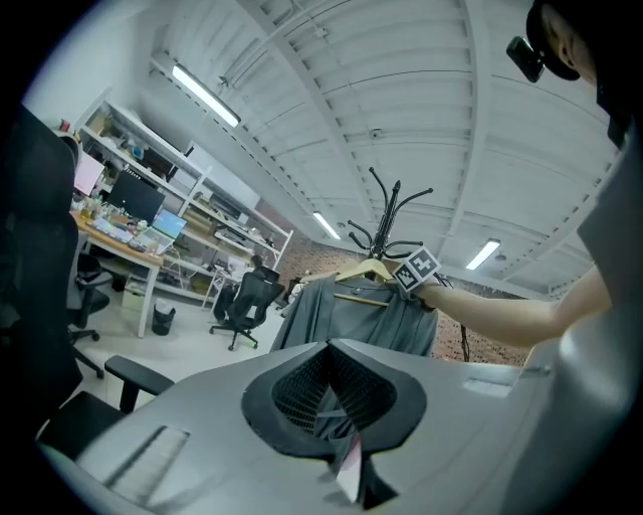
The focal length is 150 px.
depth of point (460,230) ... 2.1m
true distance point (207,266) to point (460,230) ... 4.2m
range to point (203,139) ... 1.8m
